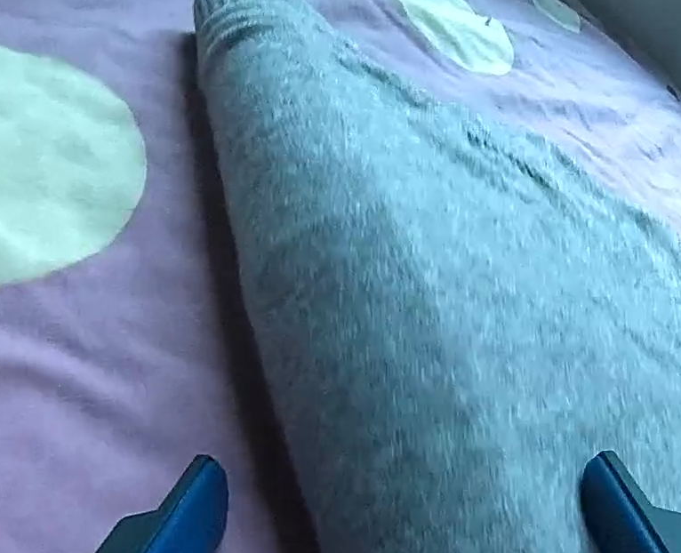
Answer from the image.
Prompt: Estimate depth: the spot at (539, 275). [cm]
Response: ~15.0 centimetres

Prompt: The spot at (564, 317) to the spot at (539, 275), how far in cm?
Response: ~1.5 centimetres

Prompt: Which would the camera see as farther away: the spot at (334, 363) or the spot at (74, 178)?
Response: The spot at (74, 178)

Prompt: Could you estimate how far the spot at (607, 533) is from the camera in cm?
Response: ~8.7 centimetres

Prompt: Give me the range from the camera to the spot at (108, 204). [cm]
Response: ~14.4 centimetres

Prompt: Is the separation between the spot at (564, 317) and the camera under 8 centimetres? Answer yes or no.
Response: No

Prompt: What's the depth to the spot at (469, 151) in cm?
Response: ~18.9 centimetres

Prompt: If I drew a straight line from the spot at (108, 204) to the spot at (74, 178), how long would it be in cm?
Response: ~1.4 centimetres

